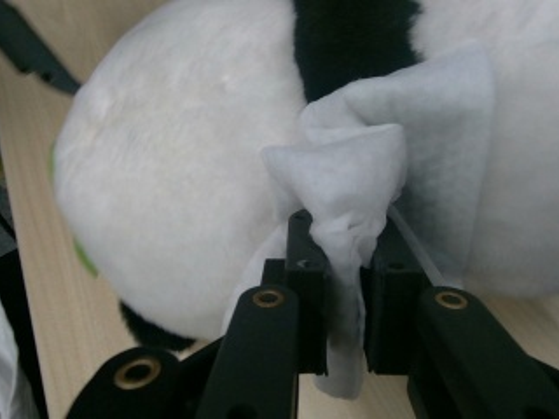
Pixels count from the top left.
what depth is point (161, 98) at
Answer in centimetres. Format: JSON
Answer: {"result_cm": 13.1}
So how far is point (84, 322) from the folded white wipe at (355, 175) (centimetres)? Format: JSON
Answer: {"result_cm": 18.2}
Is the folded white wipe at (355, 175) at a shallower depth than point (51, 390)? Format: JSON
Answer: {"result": true}
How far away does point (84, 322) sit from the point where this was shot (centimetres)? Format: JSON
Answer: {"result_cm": 20.3}
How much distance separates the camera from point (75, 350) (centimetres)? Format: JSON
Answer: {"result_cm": 19.7}
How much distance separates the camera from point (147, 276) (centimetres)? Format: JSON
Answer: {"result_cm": 11.8}
